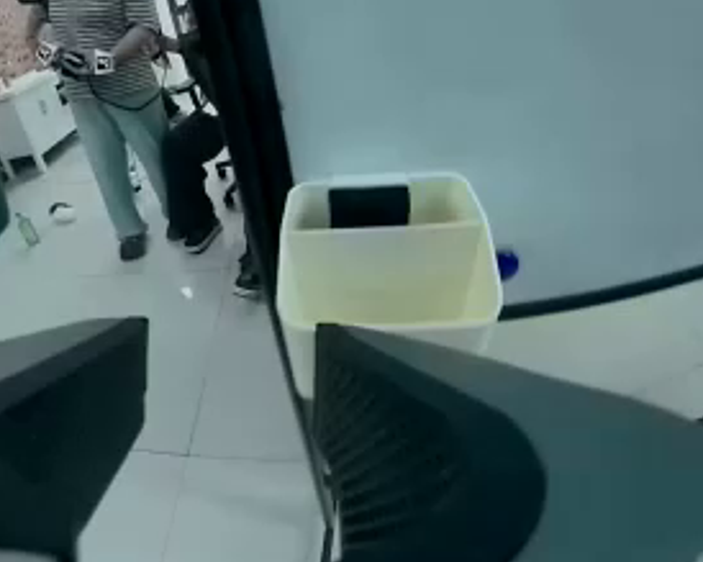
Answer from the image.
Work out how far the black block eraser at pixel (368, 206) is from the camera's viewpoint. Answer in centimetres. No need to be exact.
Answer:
27cm
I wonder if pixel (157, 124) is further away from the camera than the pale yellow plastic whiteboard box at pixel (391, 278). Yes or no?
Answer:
yes
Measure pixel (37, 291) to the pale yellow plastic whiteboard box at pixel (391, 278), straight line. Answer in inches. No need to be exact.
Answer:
77in
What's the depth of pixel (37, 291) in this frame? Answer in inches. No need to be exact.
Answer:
60in
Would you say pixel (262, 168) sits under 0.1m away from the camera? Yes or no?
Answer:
no
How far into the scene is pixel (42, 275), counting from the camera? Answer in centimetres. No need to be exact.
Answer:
159cm
